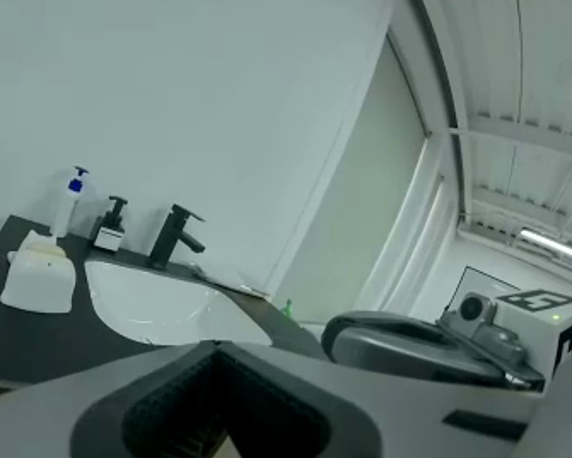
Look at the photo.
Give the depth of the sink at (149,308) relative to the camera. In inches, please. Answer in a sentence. The distance from the camera to the sink at (149,308) is 23.2 inches.
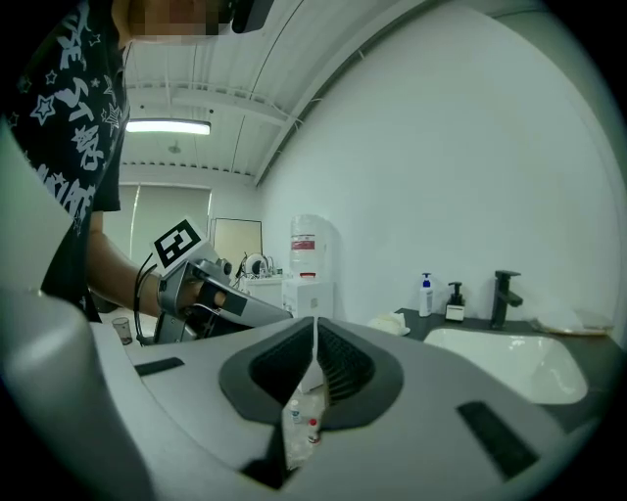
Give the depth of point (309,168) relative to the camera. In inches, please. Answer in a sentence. The distance from the camera to point (309,168) is 56.7 inches.
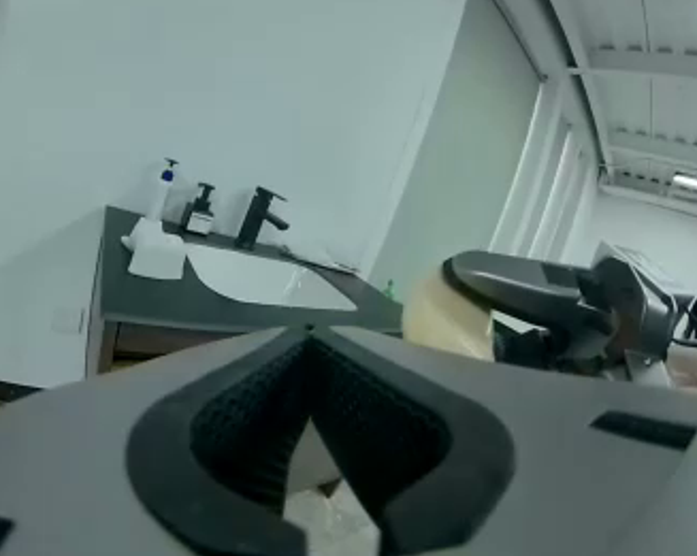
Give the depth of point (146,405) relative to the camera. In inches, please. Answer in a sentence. The distance from the camera to point (146,405) is 2.4 inches.
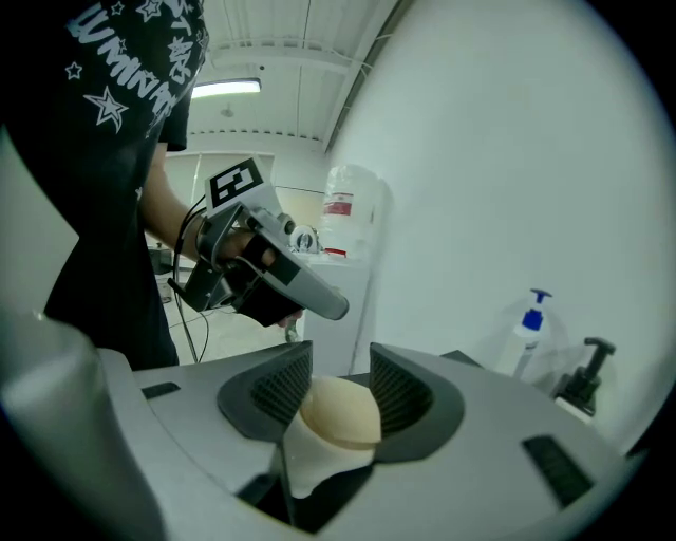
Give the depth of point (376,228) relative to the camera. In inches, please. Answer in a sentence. The distance from the camera to point (376,228) is 29.5 inches.
